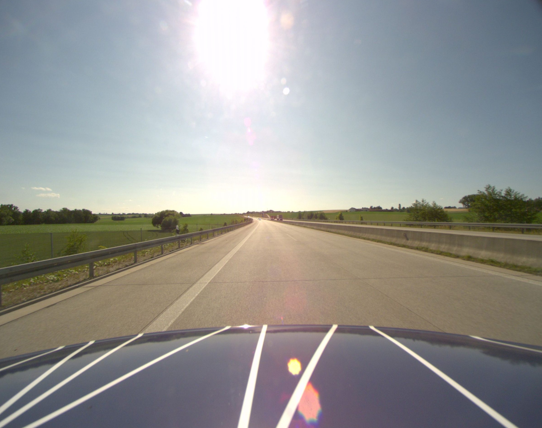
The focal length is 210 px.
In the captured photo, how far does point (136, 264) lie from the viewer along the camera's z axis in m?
7.74

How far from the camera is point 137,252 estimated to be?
7613mm

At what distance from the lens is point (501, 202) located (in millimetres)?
23242

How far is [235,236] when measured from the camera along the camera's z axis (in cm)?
1967

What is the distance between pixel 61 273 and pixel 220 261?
470 centimetres

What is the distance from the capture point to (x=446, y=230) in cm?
2186

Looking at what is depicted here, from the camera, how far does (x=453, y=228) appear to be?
24.3 metres

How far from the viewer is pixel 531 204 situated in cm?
2169

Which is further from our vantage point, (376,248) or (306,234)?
(306,234)

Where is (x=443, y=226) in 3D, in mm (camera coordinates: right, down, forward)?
(22944, 1653, 28216)

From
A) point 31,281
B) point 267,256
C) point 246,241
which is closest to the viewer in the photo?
point 31,281

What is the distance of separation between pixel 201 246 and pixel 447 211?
34.5 m

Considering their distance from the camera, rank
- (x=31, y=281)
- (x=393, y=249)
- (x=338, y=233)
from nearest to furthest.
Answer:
(x=31, y=281), (x=393, y=249), (x=338, y=233)

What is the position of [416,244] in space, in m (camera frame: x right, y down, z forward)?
(6.57, 1.41, 9.56)

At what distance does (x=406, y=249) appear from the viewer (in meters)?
9.81

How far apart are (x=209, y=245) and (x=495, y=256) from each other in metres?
12.9

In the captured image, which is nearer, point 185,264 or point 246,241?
point 185,264

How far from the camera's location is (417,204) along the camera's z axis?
34117 mm

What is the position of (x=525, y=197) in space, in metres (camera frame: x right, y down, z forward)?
(26.29, -1.69, 22.30)

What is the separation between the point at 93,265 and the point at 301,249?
27.9 feet

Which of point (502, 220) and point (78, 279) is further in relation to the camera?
point (502, 220)

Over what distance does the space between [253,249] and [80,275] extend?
7.23m

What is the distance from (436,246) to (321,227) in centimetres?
1727
